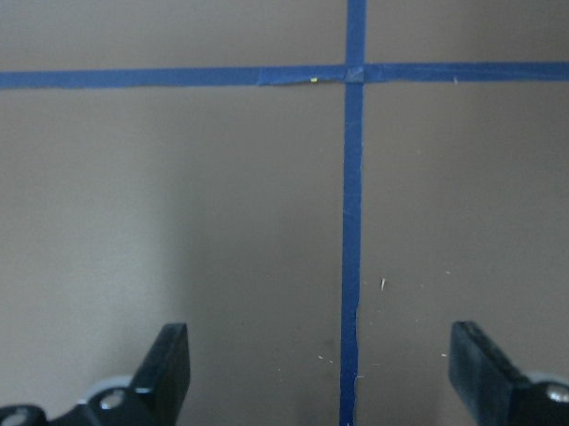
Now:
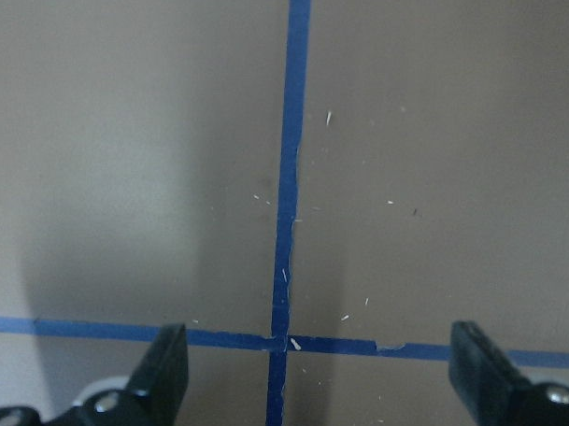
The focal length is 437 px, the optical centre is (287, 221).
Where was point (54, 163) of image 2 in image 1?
[133, 336]
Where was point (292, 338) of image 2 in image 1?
out of view
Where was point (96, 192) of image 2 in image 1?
hidden
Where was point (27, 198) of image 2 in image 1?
[106, 368]
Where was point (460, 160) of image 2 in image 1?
[502, 314]
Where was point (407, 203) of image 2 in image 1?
hidden
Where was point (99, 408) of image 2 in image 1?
on the gripper
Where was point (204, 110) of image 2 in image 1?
[270, 283]
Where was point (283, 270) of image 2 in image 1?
[347, 423]
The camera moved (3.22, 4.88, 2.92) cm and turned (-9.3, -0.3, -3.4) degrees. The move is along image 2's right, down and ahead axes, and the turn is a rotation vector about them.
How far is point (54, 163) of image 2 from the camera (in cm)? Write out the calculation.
In image 1: (133, 336)
Lens distortion: small
With the camera's turn undone = (133, 336) rotated by (9.3, 0.3, 3.4) degrees = (135, 254)
Disparity in y = 254 - 163 = 91 px
Pixels from centre = 254 - 221 = 33 px
Depth = (focal length * move down - pixels from centre * move ahead) / disparity = (437 * 4.88 - 33 * 2.92) / 91 = (2132.56 - 96.36) / 91 = 2036.2 / 91 = 22.4 cm
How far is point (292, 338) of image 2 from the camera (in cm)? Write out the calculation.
In image 1: out of view, so can't triangulate
Depth by eye ~ 24.6 cm
